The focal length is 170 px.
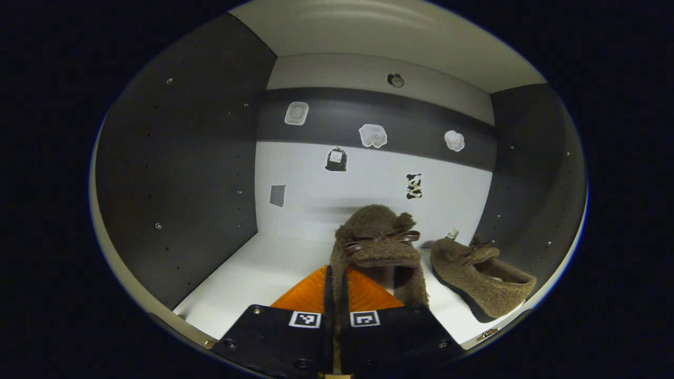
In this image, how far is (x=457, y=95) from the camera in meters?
0.208

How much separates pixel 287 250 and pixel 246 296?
0.133m

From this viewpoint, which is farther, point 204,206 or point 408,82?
point 408,82

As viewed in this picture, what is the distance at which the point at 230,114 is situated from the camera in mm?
174

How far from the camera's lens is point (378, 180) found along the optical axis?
0.271 m

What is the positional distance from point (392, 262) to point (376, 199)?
17.3cm

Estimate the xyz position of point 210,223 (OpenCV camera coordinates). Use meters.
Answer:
(-0.167, 0.048, 0.174)

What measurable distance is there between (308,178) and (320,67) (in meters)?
0.231

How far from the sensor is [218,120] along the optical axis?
0.509 feet

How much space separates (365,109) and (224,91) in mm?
213

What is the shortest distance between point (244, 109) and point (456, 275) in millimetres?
414

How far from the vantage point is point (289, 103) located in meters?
0.240

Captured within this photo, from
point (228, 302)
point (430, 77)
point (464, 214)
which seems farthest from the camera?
point (464, 214)

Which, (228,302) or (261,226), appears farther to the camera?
(261,226)

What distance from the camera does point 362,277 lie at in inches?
4.47

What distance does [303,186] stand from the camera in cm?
28.2

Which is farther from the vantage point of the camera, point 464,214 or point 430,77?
point 464,214

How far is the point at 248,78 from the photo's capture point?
0.581ft

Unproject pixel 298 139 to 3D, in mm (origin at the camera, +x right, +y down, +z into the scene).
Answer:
(-62, -98, 259)

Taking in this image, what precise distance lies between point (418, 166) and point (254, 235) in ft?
1.125

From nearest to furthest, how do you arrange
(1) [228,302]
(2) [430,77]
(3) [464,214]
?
(1) [228,302] < (2) [430,77] < (3) [464,214]

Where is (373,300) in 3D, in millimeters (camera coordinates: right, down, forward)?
(22, 74, 80)

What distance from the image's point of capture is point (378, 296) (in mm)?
84
